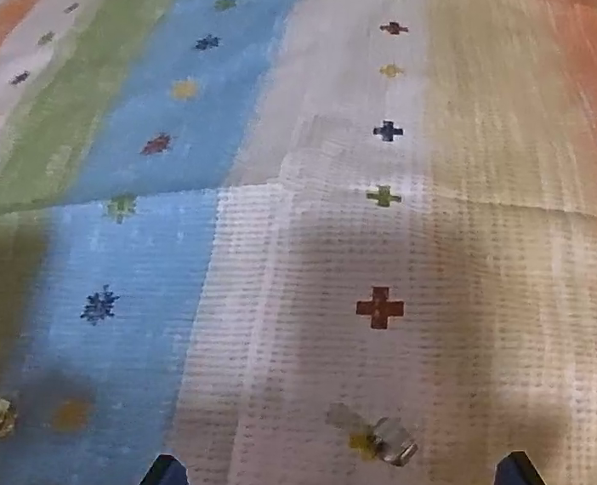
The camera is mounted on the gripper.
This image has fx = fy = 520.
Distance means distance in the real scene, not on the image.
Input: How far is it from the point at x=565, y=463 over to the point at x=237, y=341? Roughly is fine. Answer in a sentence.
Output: The vector from the point at x=565, y=463 to the point at x=237, y=341 has a length of 15 centimetres.
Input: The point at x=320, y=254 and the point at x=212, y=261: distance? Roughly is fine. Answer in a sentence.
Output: distance from the point at x=320, y=254 to the point at x=212, y=261 is roughly 5 centimetres
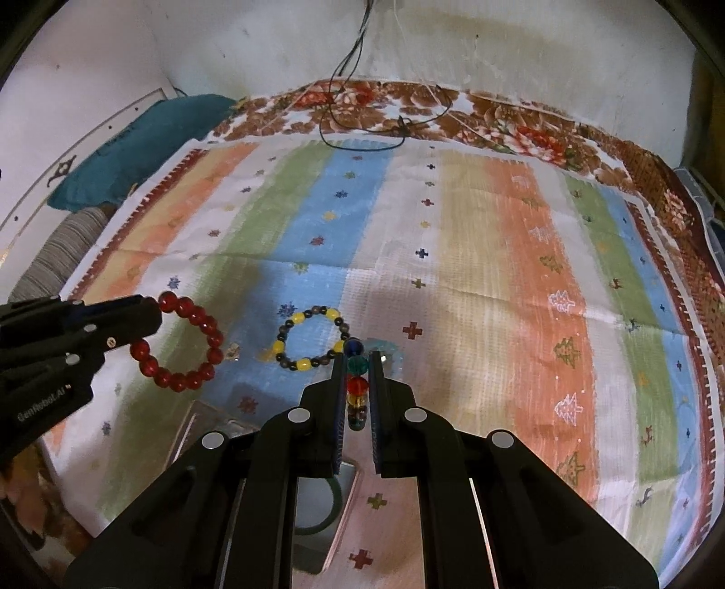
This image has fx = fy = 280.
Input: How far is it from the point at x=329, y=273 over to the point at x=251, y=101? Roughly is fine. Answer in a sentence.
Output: The vector from the point at x=329, y=273 to the point at x=251, y=101 has a length of 87 centimetres.
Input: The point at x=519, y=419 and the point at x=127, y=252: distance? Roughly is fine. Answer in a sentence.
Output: distance from the point at x=519, y=419 to the point at x=127, y=252 is roughly 68 centimetres
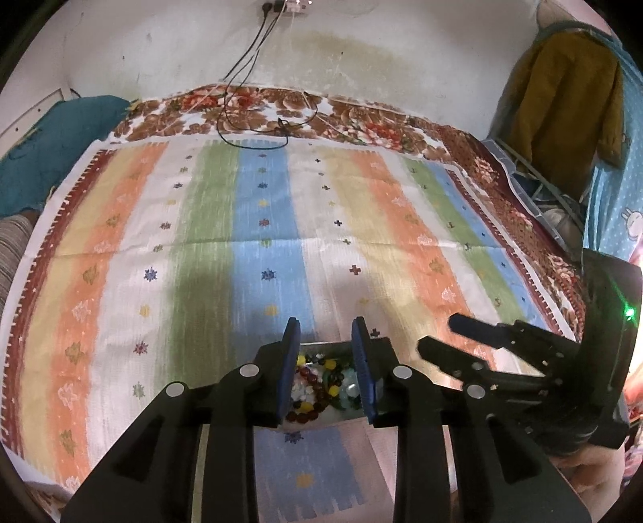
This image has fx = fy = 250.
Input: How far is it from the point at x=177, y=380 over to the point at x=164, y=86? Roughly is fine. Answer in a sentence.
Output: The vector from the point at x=177, y=380 to the point at x=164, y=86 has a length of 101 centimetres.
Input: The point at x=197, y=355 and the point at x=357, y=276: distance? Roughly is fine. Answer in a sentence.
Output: distance from the point at x=197, y=355 to the point at x=357, y=276 is roughly 27 centimetres
